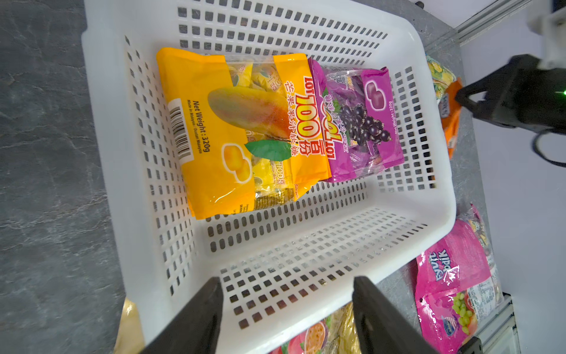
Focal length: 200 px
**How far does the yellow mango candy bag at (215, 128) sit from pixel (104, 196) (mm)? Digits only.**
125

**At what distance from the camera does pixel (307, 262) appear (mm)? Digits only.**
206

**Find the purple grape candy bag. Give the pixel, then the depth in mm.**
(368, 122), 261mm

